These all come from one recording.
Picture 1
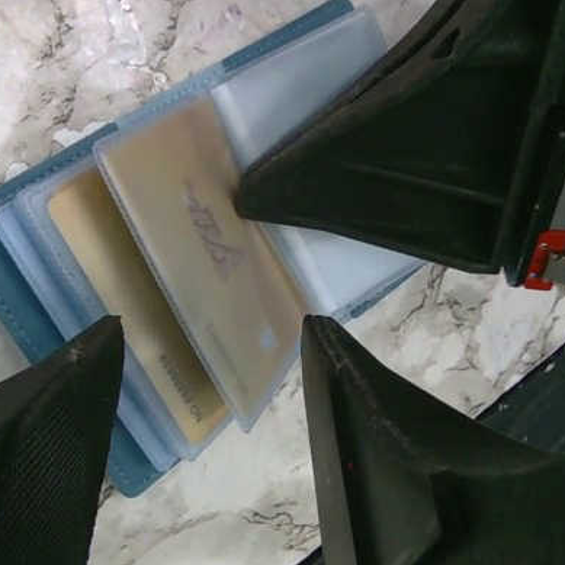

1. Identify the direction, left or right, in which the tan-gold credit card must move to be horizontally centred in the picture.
Right.
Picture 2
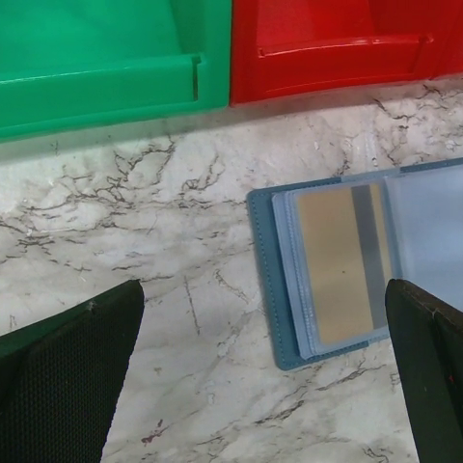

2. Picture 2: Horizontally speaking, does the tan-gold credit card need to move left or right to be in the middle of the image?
Left.
